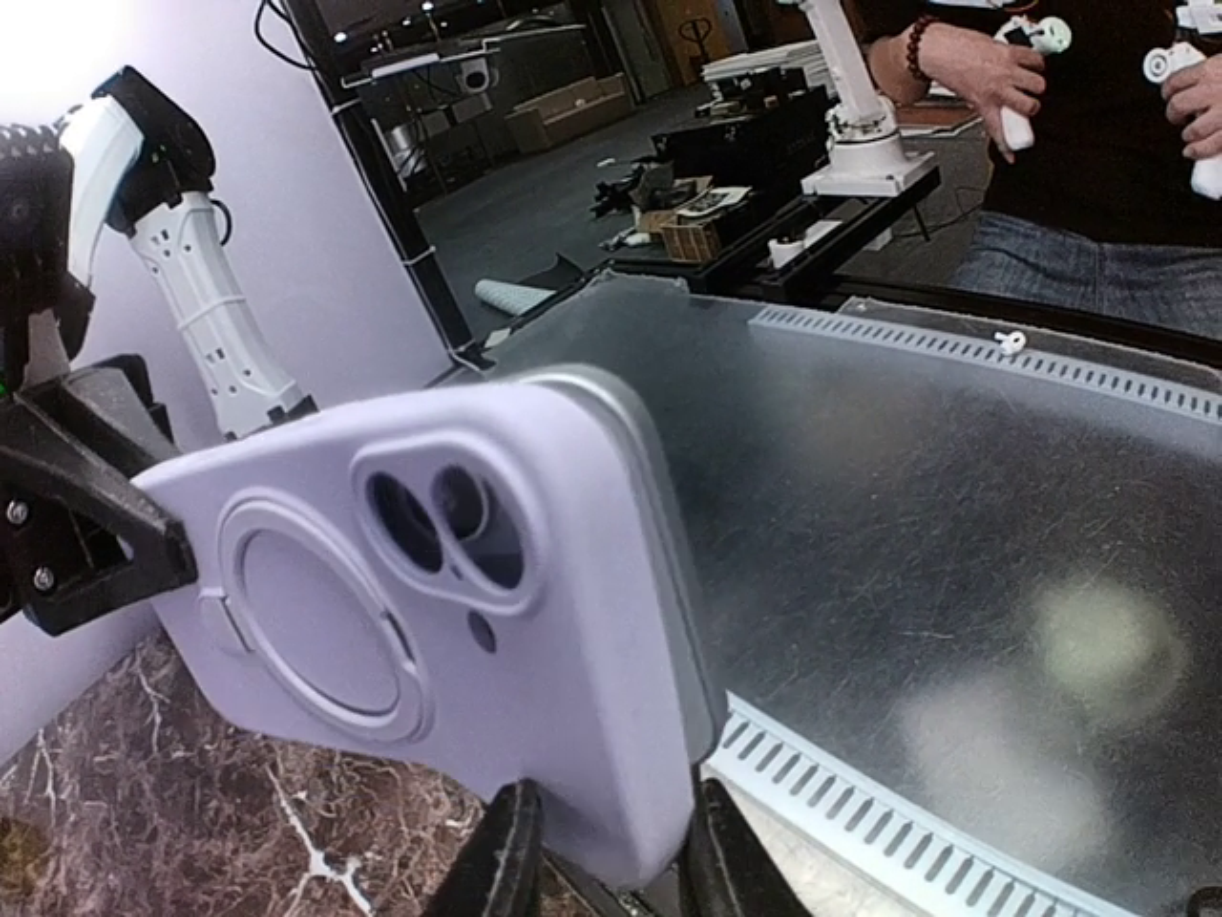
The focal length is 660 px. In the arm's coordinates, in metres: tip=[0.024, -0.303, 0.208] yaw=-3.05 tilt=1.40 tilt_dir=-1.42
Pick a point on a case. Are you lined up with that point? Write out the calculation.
Case: at (440, 631)
Going straight down, the gripper lands at: (611, 808)
Gap right in the picture ~ -0.016 m
Gap up in the picture ~ 0.015 m
Picture right, in the arm's axes = (cos(yaw), sin(yaw)) = (cos(-3.05), sin(-3.05)) = (-0.996, -0.091)
Picture up, in the arm's axes = (-sin(yaw), cos(yaw)) = (0.091, -0.996)
Move = gap right * picture right + gap up * picture up = -0.016 * (-0.996, -0.091) + 0.015 * (0.091, -0.996) = (0.017, -0.013) m
New position = tip + move = (0.024, -0.303) + (0.017, -0.013) = (0.041, -0.316) m
Length of the move = sqrt(0.017**2 + (-0.013)**2) = 0.021 m
Lined up (within 0.02 m)? 0.021 >= 0.02, so no
